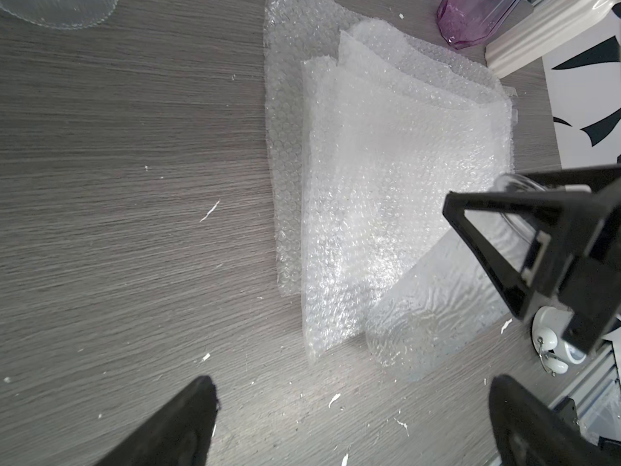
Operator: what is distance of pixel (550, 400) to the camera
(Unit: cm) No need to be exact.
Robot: 44 cm
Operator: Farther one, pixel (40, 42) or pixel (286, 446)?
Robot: pixel (286, 446)
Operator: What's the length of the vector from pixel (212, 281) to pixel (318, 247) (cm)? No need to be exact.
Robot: 10 cm
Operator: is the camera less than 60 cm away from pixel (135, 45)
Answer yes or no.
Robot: yes
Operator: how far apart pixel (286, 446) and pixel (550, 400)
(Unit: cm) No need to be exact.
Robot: 47 cm
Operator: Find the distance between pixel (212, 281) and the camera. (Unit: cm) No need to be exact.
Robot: 26 cm
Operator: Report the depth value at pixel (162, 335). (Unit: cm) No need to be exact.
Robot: 25 cm
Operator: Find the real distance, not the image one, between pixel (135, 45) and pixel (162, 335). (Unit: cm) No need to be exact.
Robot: 22 cm
